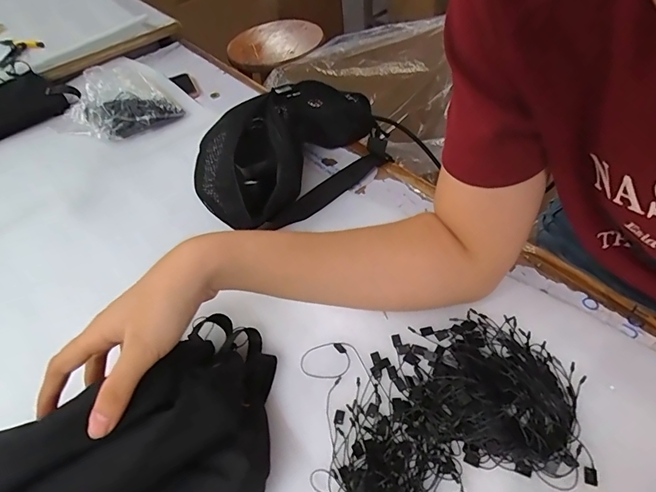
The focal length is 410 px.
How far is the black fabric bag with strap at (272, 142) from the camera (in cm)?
47.4
